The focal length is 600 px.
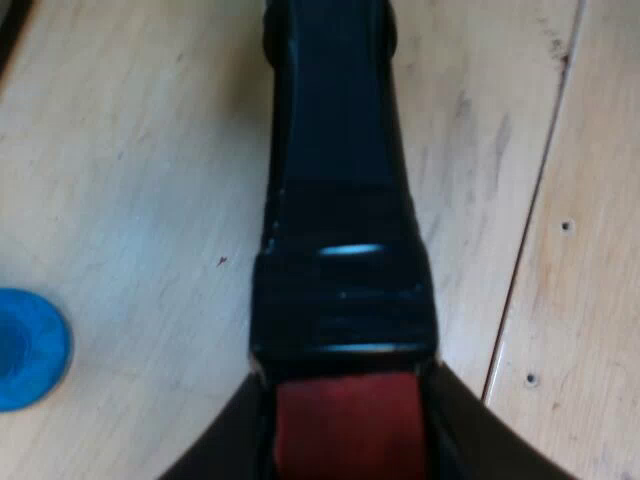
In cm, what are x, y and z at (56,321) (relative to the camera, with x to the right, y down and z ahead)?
(-11.1, 2.7, 24.9)

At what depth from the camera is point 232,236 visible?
0.270m

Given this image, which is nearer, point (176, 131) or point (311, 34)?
point (311, 34)

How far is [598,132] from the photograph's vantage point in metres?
0.286

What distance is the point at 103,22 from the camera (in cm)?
29.3

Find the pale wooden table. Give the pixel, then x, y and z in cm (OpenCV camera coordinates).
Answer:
(121, 151), at (-9.4, -4.7, 27.8)

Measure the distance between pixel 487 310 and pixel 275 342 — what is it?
19.8 cm

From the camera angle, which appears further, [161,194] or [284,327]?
[161,194]

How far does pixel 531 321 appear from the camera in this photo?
265 millimetres

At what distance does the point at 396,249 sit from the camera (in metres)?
0.089

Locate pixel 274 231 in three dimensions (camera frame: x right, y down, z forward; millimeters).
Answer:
(-8, -4, 90)

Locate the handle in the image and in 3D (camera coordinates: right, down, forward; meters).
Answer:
(334, 151), at (0.001, -0.017, 0.096)

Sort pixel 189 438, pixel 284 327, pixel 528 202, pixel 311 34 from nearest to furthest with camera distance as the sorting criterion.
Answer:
pixel 284 327 < pixel 311 34 < pixel 189 438 < pixel 528 202

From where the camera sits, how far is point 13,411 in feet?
0.823

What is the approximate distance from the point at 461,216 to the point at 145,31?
0.569 feet

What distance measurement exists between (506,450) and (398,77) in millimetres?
238

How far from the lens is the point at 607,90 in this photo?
0.291 meters

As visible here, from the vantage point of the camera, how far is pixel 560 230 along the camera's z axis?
0.274 metres

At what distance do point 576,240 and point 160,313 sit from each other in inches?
7.34
